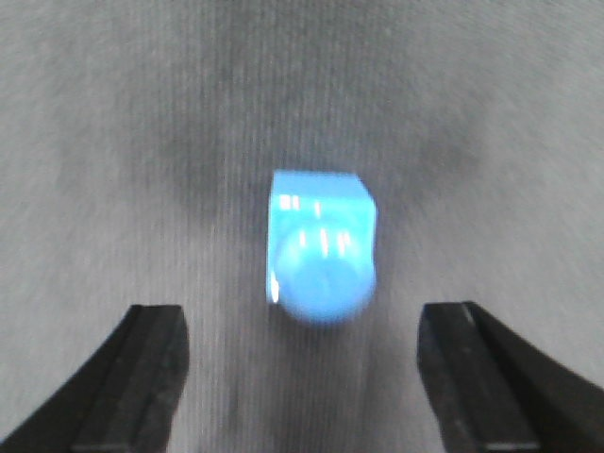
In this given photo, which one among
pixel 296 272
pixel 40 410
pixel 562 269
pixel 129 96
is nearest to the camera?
pixel 40 410

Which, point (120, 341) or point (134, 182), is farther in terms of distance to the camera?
point (134, 182)

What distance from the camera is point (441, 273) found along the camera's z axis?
178mm

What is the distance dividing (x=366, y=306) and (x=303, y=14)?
10.9 cm

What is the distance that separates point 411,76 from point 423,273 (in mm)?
73

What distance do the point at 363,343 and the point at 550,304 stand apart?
0.239 feet

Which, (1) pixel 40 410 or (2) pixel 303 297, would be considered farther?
(2) pixel 303 297

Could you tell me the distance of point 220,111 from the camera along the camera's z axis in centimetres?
15.7

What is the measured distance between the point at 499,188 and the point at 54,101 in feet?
0.512

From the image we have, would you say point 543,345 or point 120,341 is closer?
point 120,341

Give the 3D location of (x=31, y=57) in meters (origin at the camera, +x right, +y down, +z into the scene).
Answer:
(-0.087, -0.050, 0.153)

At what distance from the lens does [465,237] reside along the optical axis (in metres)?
0.173

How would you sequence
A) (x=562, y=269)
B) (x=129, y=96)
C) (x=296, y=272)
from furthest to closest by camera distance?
(x=562, y=269)
(x=129, y=96)
(x=296, y=272)

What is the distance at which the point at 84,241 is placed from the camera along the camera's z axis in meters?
0.171

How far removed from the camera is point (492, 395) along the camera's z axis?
7.8cm

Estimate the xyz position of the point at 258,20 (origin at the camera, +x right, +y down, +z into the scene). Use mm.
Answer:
(-14, -61, 149)

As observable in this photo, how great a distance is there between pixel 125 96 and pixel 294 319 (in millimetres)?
103

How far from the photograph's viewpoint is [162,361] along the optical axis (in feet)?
0.293

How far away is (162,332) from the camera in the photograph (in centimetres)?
9.6

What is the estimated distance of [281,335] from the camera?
18.9 cm

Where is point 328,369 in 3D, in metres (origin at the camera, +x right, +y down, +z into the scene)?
(0.012, 0.065, 0.192)

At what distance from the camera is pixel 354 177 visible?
164mm

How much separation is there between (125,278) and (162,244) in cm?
2.0
